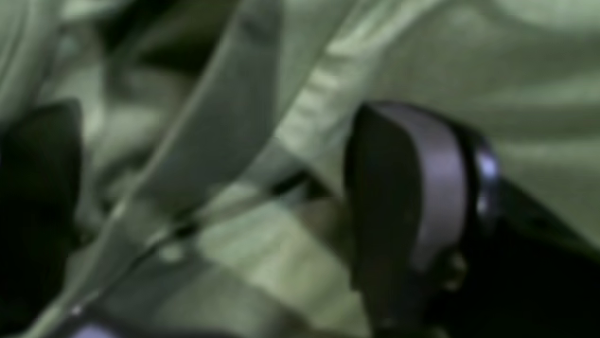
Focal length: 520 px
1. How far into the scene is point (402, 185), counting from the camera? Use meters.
0.085
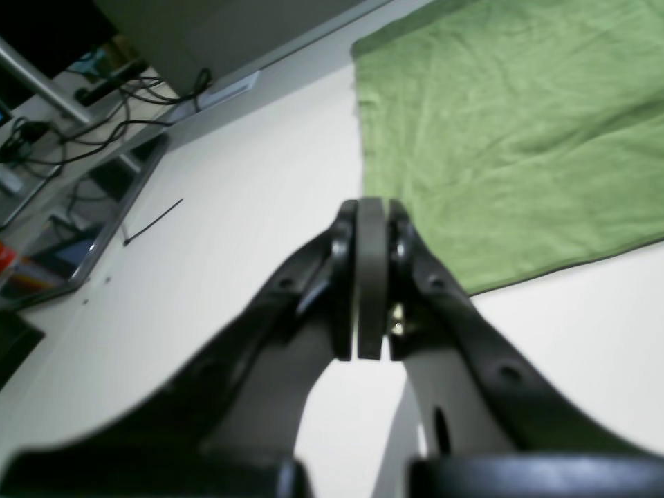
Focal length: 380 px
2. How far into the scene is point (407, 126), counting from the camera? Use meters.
0.370
